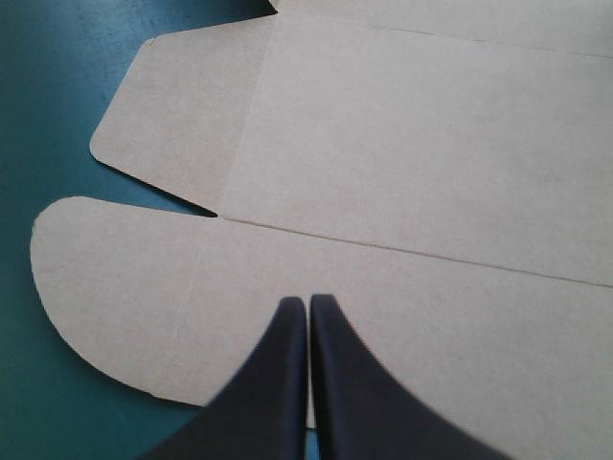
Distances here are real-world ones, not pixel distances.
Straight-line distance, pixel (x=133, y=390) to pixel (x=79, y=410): 25 mm.
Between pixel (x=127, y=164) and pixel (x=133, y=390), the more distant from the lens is pixel (x=127, y=164).
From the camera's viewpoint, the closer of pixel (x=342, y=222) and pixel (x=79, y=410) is pixel (x=79, y=410).
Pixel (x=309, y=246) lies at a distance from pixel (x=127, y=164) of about 126 mm.
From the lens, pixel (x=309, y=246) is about 270 mm away.
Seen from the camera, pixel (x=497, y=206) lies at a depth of 288 mm.
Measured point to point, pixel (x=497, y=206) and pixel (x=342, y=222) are 95 mm apart.
